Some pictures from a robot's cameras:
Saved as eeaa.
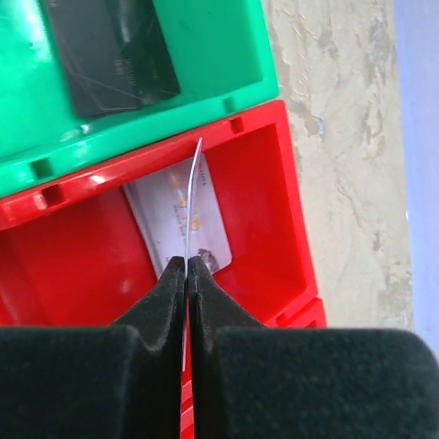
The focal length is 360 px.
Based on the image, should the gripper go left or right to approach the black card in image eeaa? left
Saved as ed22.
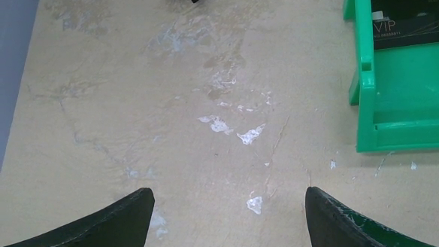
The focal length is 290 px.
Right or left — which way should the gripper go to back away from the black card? left
